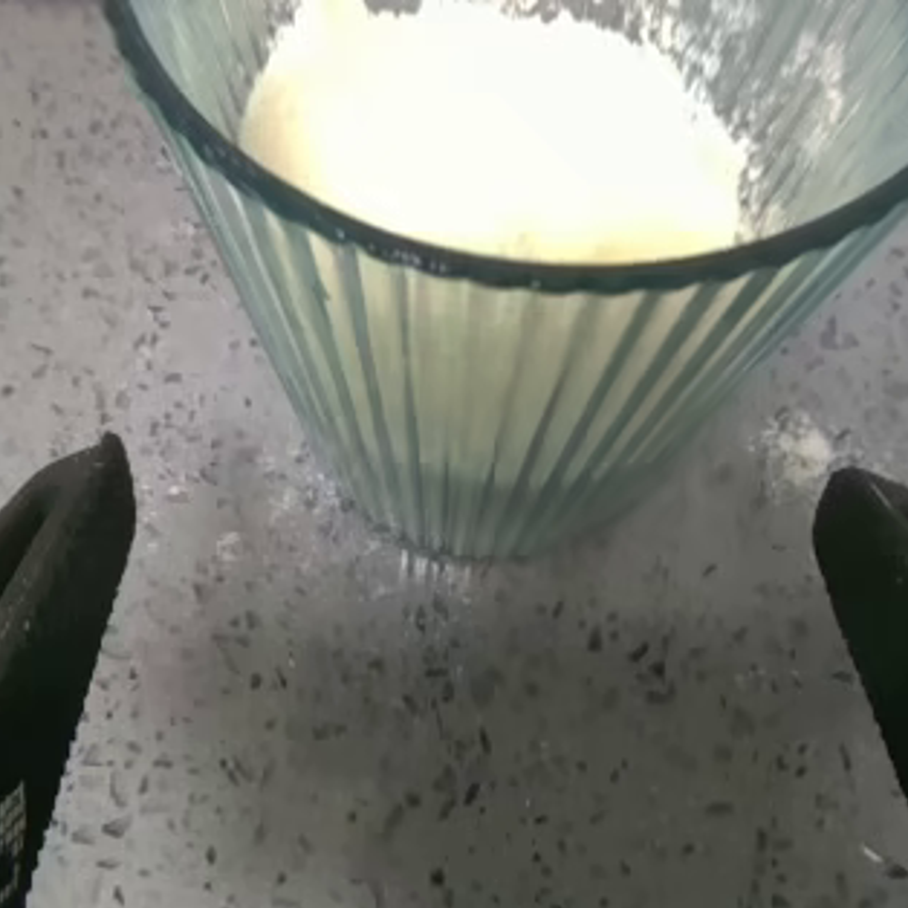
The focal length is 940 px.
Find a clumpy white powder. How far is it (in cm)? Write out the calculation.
Location: (412, 134)
Endpoints: (251, 98), (741, 164)
Apparent size = √((741 − 251)² + (164 − 98)²) = 494 px
True size ≈ 6.7 cm
Distance from the camera = focal length × true size ÷ apparent size = 940 × 6.7 ÷ 494 = 12.7 cm
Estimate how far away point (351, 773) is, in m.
0.165
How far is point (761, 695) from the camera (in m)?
0.167
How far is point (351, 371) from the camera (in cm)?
9.8
